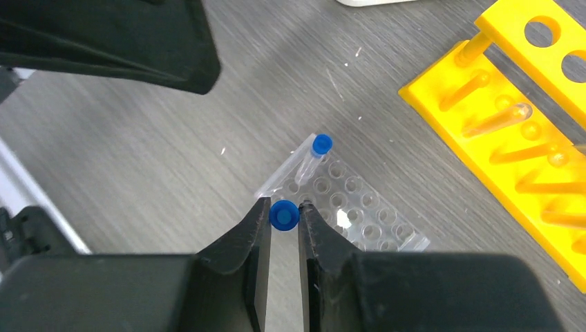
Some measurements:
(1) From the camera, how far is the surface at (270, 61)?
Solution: The camera is 30.3 cm from the surface at (270, 61).
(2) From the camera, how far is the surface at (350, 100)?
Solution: The camera is 29.1 cm from the surface at (350, 100).
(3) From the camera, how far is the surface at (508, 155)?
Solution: The camera is 23.7 cm from the surface at (508, 155).
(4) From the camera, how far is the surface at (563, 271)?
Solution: The camera is 25.9 cm from the surface at (563, 271).
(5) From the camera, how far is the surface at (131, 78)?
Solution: The camera is 8.9 cm from the surface at (131, 78).
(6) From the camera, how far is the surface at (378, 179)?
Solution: The camera is 28.2 cm from the surface at (378, 179).
